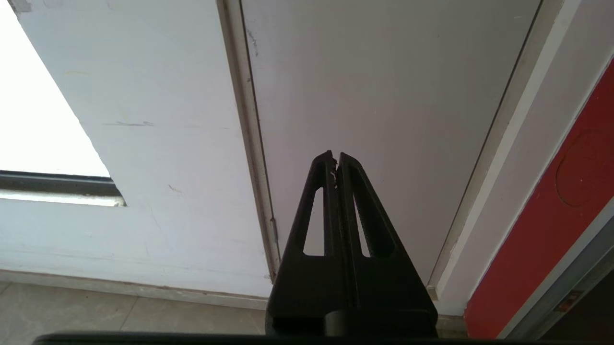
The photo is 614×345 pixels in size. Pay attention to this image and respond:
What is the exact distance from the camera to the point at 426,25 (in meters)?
0.553

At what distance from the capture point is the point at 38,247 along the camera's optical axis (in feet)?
3.789

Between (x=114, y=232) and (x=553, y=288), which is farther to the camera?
(x=114, y=232)

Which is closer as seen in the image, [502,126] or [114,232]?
[502,126]

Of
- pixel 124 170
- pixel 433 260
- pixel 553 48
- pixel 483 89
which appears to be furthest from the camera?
pixel 433 260

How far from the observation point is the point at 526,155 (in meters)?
0.644

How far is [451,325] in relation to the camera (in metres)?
1.084

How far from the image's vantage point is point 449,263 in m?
0.931

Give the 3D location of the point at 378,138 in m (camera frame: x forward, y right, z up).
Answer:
(0.708, 0.160, 0.086)

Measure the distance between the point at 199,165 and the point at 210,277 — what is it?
1.709ft

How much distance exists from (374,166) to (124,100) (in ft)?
1.930

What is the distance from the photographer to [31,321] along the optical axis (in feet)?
3.949

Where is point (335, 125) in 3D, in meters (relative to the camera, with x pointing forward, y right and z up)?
(0.703, 0.062, 0.113)

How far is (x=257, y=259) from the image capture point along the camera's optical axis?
101.6 centimetres

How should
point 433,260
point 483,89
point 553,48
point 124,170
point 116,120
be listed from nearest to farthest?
point 553,48
point 483,89
point 116,120
point 124,170
point 433,260

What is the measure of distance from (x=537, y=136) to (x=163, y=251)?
109.2 centimetres

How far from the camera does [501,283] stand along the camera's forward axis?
31.56 inches

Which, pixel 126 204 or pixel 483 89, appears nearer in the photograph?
pixel 483 89

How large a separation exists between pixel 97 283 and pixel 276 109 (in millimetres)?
1132

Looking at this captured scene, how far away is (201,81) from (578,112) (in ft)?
2.382

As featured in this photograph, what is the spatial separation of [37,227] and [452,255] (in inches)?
53.66

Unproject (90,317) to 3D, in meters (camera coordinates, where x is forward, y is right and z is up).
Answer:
(1.204, -0.847, -0.552)

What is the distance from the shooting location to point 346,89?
0.648 m
